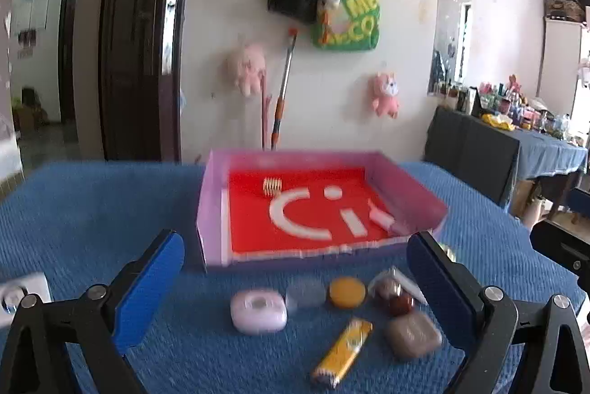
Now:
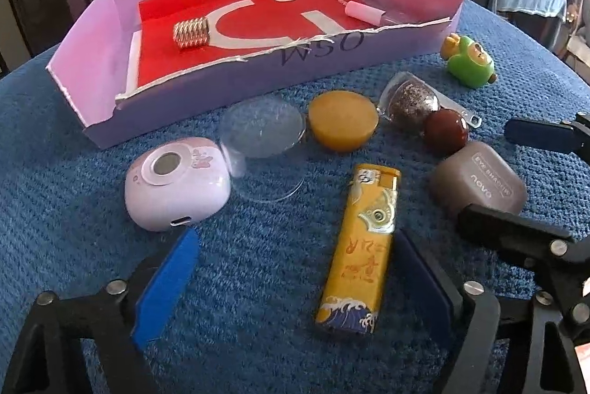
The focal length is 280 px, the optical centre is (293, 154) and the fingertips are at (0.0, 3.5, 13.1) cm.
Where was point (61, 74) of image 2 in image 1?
[201, 232]
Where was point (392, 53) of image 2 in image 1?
[389, 253]
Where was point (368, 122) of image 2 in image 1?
[359, 297]
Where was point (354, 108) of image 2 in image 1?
[353, 290]
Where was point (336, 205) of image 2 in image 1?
[335, 332]
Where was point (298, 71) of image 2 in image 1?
[329, 263]
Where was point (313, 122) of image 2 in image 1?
[331, 294]
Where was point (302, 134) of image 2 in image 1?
[324, 299]
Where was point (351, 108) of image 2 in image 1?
[352, 289]
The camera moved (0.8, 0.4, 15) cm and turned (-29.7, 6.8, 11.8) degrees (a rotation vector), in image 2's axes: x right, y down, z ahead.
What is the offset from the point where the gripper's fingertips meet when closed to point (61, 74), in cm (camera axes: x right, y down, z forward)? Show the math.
In image 1: (201, 232)
Lens distortion: too large to triangulate
Estimated depth ~ 11.2 cm
Right of the camera ~ -13.0 cm
Down from the camera ~ -4.5 cm
From the fingertips = (right, down, depth) - fingertips = (-13.0, -4.5, 11.2) - (0.0, 3.5, 13.1) = (-13.0, -8.0, -1.9) cm
If I closed now, would that point be between the fingertips? no
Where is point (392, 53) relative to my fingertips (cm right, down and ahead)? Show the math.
In image 1: (389, 253)
Lens distortion: too large to triangulate
Estimated depth ~ 19.8 cm
Right of the camera ~ 7.7 cm
Down from the camera ~ -7.8 cm
From the fingertips = (right, down, depth) - fingertips = (7.7, -7.8, 19.8) - (0.0, 3.5, 13.1) = (7.7, -11.3, 6.7) cm
If I closed now, would that point be between the fingertips? no
